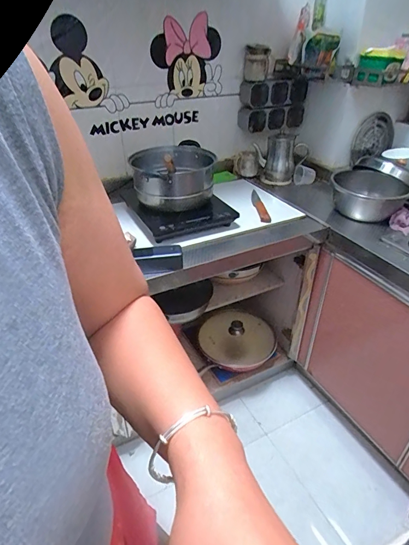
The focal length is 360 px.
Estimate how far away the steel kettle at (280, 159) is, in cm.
140.5
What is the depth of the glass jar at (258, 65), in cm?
134.1
